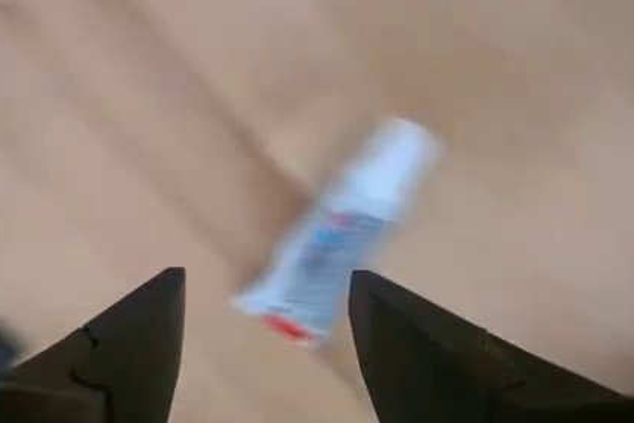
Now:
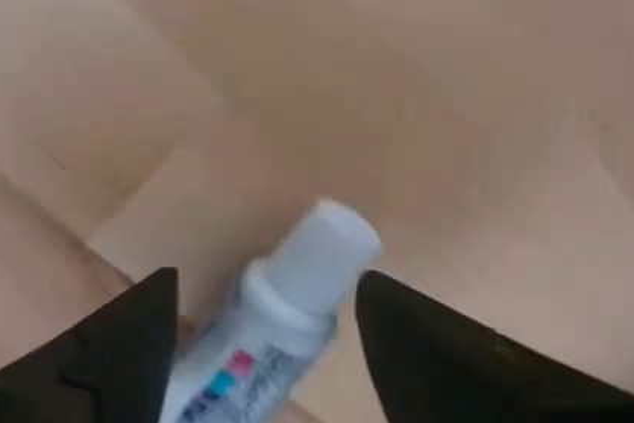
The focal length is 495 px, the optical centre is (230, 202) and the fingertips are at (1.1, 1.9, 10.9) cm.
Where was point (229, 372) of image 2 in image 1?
[330, 227]
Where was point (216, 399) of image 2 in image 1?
[321, 248]
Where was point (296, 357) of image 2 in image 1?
[383, 220]
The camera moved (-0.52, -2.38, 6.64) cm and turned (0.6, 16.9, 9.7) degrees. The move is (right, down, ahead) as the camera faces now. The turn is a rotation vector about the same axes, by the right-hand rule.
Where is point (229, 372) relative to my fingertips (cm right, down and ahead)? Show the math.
In image 1: (330, 227)
Lens distortion: small
Without the rotation = (330, 227) rotated by (-0.6, -16.9, -9.7) degrees = (186, 227)
Shift in y = 227 - 372 = -145 px
Pixels from centre = 227 - 202 = 25 px
Depth = (focal length * move down - pixels from centre * move ahead) / shift = (495 * (-2.38) - 25 * 6.64) / (-145) = (-1178.1 - 166) / (-145) = -1344.1 / (-145) = 9.3 cm
Right of the camera = (x - centre x) * depth / focal length = (229 - 230) * 9.3 / 495 = 0.0 cm
Down from the camera = (y - centre y) * depth / focal length = (372 - 202) * 9.3 / 495 = 3.2 cm
Offset = (right, down, depth) - fingertips = (0.0, 3.2, 9.3) - (1.1, 1.9, 10.9) = (-1.1, 1.3, -1.6) cm
Between the fingers? yes
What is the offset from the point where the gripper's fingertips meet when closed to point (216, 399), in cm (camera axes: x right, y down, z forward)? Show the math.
In image 1: (321, 248)
Lens distortion: small
Without the rotation = (321, 248) rotated by (-0.6, -16.9, -9.7) degrees = (181, 249)
Shift in y = 249 - 399 = -150 px
Pixels from centre = 249 - 202 = 47 px
Depth = (focal length * move down - pixels from centre * move ahead) / shift = (495 * (-2.38) - 47 * 6.64) / (-150) = (-1178.1 - 312.08) / (-150) = -1490.18 / (-150) = 9.9 cm
Right of the camera = (x - centre x) * depth / focal length = (216 - 230) * 9.9 / 495 = -0.3 cm
Down from the camera = (y - centre y) * depth / focal length = (399 - 202) * 9.9 / 495 = 3.9 cm
Offset = (right, down, depth) - fingertips = (-0.3, 3.9, 9.9) - (1.1, 1.9, 10.9) = (-1.4, 2.0, -1.0) cm
Between the fingers? maybe
